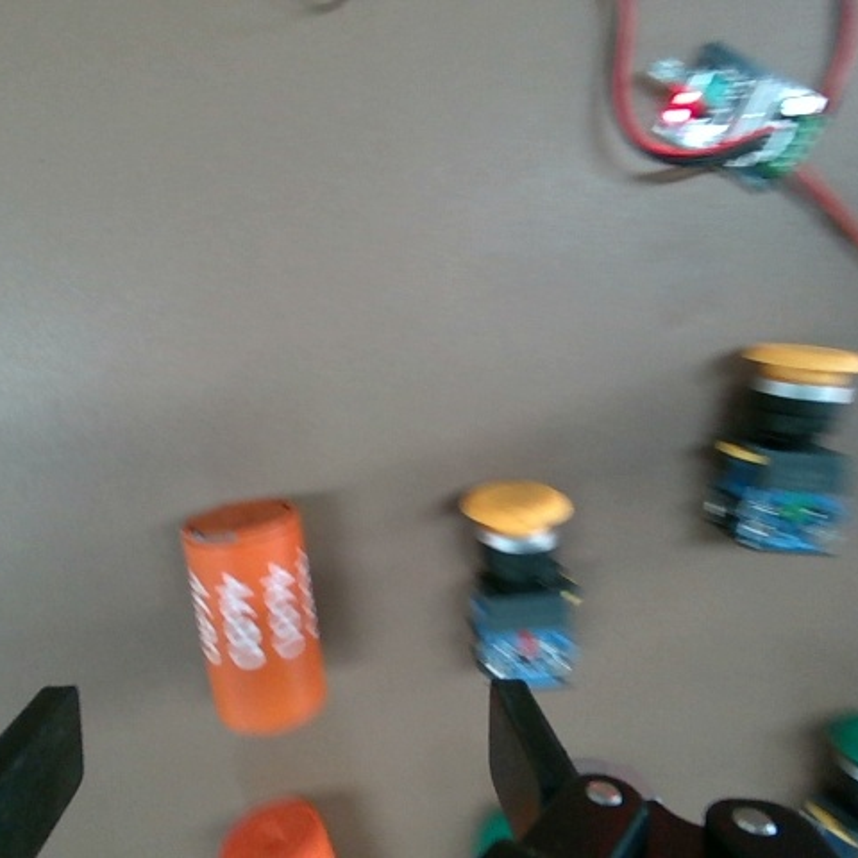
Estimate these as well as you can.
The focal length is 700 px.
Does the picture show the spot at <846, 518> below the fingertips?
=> No.
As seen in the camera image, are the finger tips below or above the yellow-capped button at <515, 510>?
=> Below.
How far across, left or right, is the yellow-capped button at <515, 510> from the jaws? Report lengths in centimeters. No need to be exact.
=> 8 cm to the right.
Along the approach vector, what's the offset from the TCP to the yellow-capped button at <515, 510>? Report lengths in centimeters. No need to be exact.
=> 10 cm.
